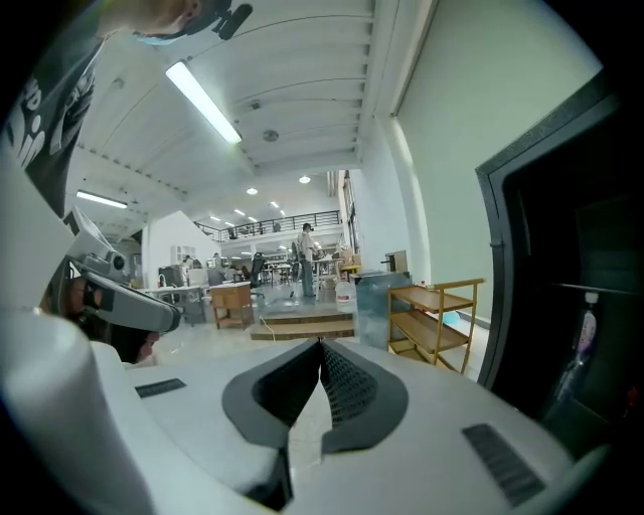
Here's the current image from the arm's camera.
Operator: From the camera, how far is pixel (235, 318) in cm? Tell me briefly.
Robot: I'd estimate 247 centimetres.
Operator: Pixel (230, 344) nearer to the lens than pixel (276, 315)?
Robot: yes
Operator: From where this photo was taken, how far away is pixel (184, 264) in cm? Tell me briefly.
Robot: Looks like 392 centimetres.
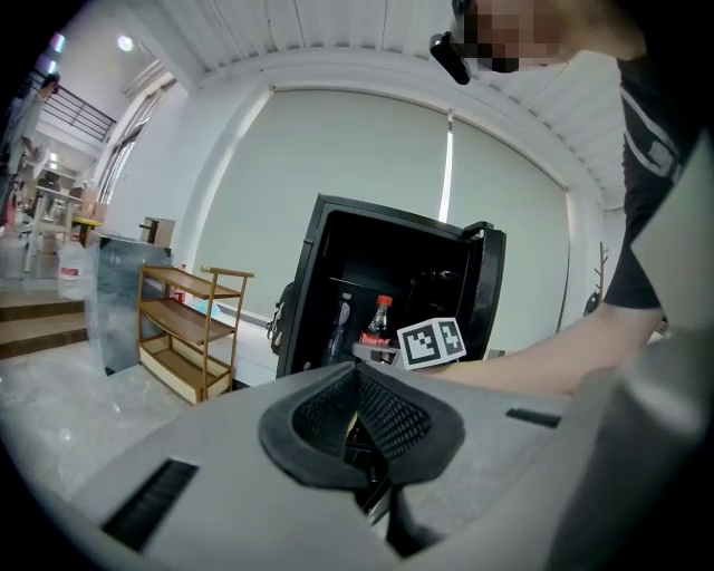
Operator: From the camera, how far is pixel (288, 356) in cm? Tell me briefly.
Robot: I'd estimate 34 centimetres.
Operator: Pixel (399, 223) nearer to the lens than pixel (336, 180)?
Robot: yes
Operator: From where this photo was taken, how far away is pixel (395, 155) in cm? Tell me briefly.
Robot: Looks like 106 centimetres.
